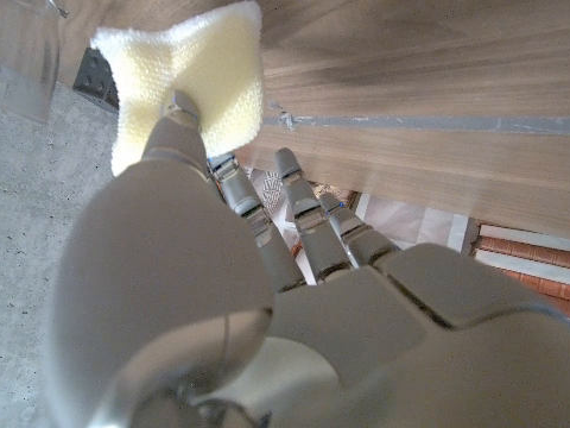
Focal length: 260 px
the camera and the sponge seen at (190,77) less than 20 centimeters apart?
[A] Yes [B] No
A
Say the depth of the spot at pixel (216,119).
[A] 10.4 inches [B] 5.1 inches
B
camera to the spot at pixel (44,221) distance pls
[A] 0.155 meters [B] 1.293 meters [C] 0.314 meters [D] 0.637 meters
D
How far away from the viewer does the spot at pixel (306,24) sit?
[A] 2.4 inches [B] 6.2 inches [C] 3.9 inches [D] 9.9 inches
B
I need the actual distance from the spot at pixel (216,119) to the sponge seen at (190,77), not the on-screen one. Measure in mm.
20 millimeters
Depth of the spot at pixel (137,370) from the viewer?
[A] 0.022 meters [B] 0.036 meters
B
